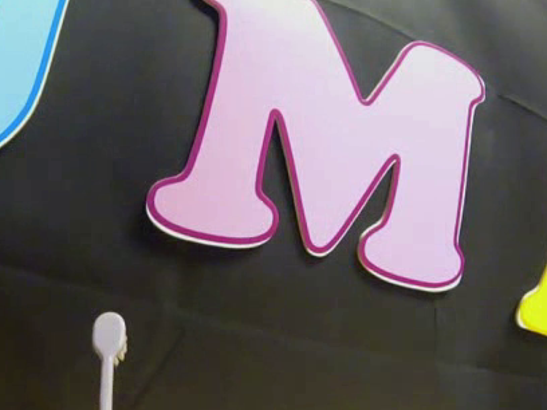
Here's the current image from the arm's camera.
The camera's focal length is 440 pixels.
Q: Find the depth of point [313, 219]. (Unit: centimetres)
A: 40.7 cm.
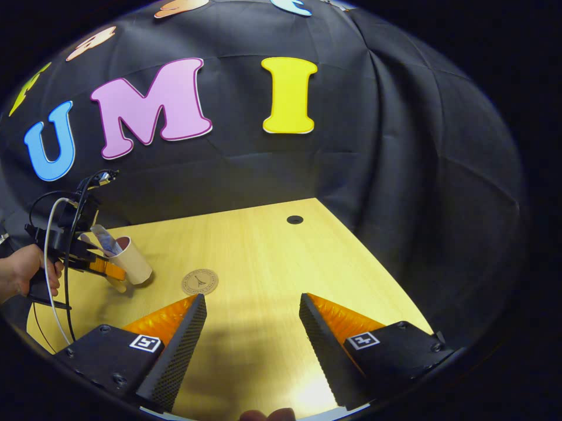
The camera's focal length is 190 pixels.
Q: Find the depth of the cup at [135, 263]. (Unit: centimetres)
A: 28.4 cm.
